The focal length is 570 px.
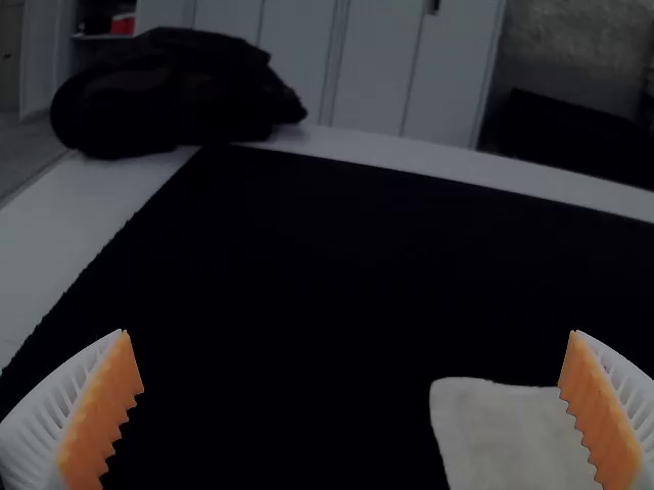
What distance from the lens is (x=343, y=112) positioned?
11.754 feet

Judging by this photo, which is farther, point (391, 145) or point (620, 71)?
point (620, 71)

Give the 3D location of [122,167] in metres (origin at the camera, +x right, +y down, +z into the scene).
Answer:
(-0.353, -0.131, 0.774)

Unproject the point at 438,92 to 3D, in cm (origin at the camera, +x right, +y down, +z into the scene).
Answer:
(52.8, -104.6, 346.3)

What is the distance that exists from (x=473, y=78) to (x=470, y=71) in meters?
0.045

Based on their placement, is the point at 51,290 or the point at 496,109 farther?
the point at 496,109

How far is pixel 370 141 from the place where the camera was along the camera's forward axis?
3.497ft

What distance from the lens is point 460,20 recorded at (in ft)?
10.574

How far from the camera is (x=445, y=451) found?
1.186 ft

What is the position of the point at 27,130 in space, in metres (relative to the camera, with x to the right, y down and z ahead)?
(-2.343, -0.888, 3.245)

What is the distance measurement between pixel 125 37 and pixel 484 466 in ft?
12.973

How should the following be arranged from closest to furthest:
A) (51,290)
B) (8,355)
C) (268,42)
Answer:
(8,355)
(51,290)
(268,42)

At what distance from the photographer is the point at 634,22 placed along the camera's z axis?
3.570 meters

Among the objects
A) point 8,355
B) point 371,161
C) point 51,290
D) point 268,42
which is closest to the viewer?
point 8,355

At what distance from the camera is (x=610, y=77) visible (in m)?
3.828

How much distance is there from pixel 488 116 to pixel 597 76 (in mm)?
981

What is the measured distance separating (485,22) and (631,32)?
144.8cm

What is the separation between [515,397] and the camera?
42.4cm

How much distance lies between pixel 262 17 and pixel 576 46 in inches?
92.55

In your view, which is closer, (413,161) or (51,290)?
(51,290)

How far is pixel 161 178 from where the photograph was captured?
757 millimetres

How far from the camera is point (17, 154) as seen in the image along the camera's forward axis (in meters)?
2.842

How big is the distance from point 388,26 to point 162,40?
8.726 ft
